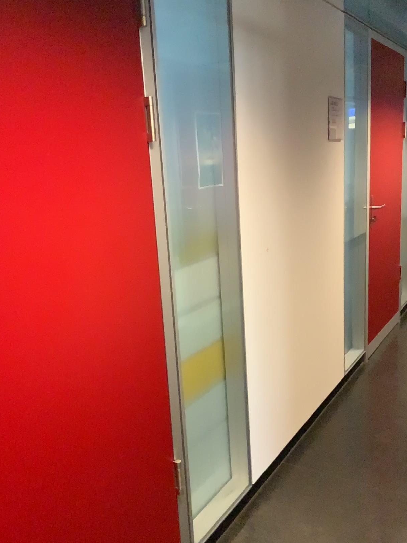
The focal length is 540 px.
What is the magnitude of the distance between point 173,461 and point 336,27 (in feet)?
7.57

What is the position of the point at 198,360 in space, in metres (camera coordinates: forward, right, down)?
(2.09, -0.02, 0.35)

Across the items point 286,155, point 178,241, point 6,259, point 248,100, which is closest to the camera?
point 6,259

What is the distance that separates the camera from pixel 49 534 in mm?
1305

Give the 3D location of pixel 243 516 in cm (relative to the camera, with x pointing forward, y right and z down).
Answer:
(219, 17, 101)

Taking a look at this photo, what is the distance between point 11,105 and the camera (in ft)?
3.75

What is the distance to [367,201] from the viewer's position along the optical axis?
343cm

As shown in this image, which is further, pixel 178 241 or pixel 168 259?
pixel 178 241

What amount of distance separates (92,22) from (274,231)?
1192 mm

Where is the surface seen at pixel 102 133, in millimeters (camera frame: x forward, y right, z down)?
(1385, -260, -356)

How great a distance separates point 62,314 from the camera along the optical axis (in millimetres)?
1309

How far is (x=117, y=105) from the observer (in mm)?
1426

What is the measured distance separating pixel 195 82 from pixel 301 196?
89 centimetres

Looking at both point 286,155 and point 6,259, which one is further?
point 286,155

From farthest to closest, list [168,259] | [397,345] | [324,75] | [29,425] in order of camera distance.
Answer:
[397,345] > [324,75] > [168,259] > [29,425]

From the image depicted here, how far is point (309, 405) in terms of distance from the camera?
287 centimetres

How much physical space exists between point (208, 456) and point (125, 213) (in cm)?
115

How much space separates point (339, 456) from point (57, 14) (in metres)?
2.22

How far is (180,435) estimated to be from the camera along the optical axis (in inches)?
69.8

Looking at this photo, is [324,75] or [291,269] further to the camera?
[324,75]

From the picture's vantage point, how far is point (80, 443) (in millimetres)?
1379

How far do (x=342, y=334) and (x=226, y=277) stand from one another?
1.38m

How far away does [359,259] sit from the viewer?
11.1ft
